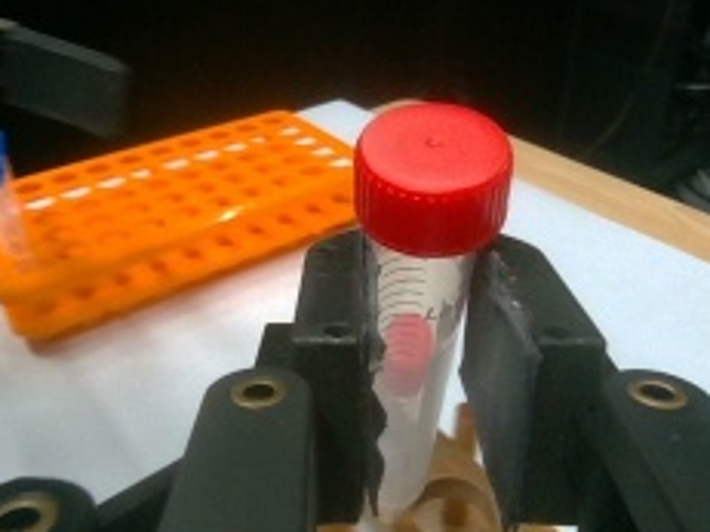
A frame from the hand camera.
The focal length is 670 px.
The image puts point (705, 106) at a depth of 1.752 m.
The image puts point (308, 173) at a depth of 0.440 m.
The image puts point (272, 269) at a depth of 0.425 m.
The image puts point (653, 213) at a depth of 0.514 m.
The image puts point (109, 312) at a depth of 0.390 m.
